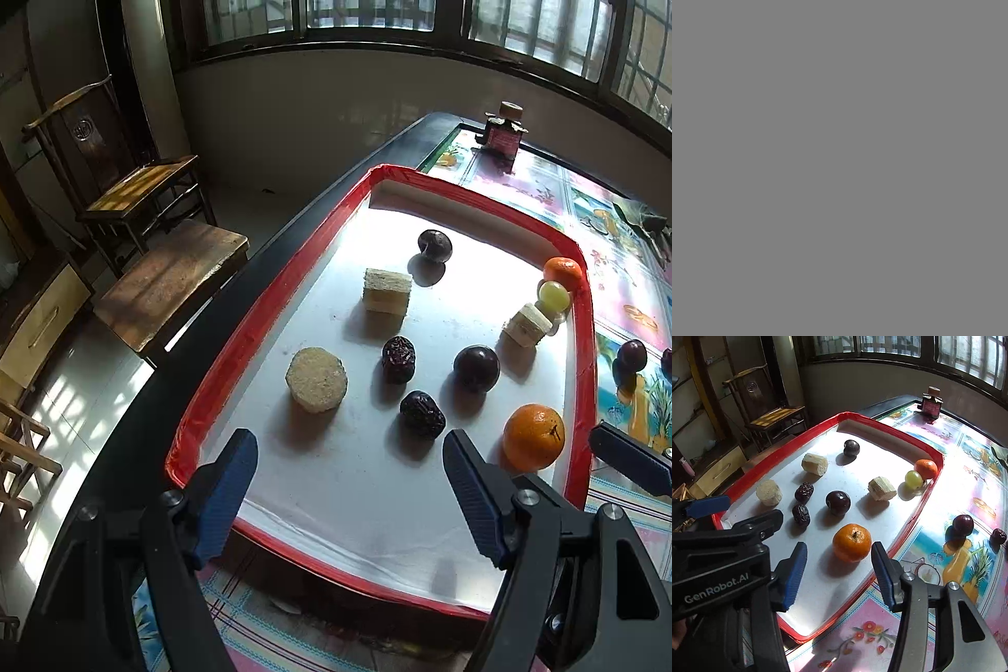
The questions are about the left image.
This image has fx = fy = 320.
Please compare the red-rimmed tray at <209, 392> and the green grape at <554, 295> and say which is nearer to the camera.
The red-rimmed tray.
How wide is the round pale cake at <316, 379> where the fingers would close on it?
3.0 centimeters.
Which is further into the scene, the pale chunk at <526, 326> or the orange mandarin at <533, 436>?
The pale chunk.
